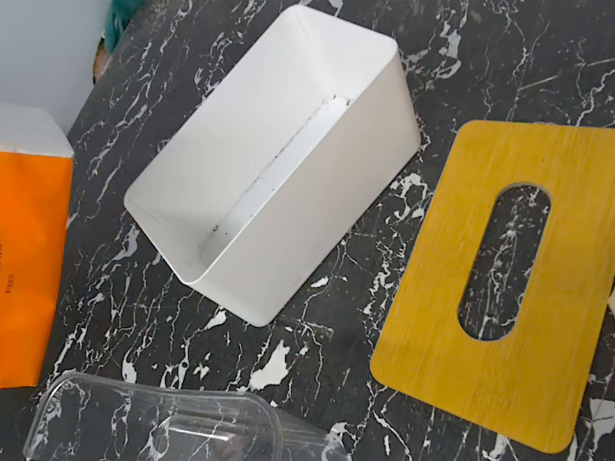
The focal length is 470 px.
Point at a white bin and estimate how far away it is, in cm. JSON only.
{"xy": [314, 172], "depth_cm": 32.7}
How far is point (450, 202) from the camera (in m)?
0.357
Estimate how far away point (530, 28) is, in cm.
39.4
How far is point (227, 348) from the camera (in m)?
0.398
